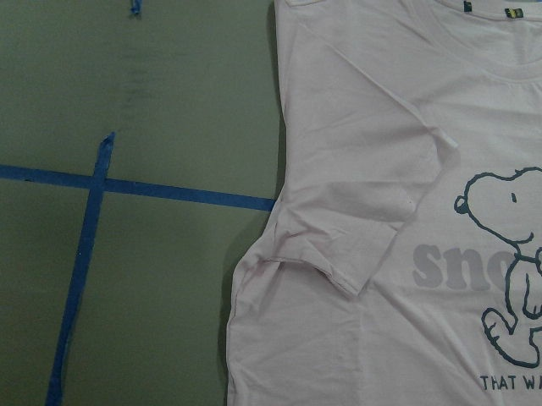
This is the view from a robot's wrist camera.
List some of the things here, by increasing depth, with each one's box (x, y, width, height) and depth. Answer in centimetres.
- blue tape: [46, 133, 69, 273], 27.6 cm
- blue tape: [0, 165, 275, 46], 29.5 cm
- light pink t-shirt: [227, 0, 315, 406], 31.3 cm

